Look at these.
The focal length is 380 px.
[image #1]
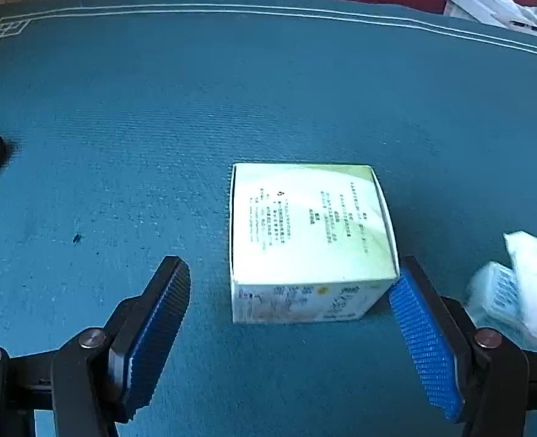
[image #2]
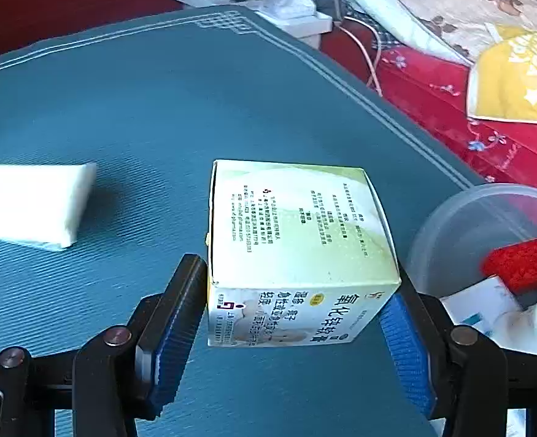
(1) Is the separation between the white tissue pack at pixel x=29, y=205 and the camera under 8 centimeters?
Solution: No.
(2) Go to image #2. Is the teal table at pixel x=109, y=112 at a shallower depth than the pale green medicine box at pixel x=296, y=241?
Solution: No.
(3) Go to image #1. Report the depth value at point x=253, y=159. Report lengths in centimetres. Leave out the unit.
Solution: 18.9
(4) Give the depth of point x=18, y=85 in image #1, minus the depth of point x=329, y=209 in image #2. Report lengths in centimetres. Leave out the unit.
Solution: 10.5
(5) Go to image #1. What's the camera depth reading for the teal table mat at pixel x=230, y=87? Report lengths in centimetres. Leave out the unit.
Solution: 22.3
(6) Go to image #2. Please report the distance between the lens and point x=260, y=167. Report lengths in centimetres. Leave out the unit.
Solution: 11.2
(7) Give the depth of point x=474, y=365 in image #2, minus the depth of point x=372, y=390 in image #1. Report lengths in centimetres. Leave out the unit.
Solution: -6.3
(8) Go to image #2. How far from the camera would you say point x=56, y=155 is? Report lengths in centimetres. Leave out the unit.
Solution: 26.5
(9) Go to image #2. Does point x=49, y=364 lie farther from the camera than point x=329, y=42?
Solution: No.
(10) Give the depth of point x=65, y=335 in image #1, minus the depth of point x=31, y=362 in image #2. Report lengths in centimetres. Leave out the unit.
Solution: 5.8
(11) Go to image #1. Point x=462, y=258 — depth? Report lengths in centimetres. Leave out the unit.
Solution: 16.4
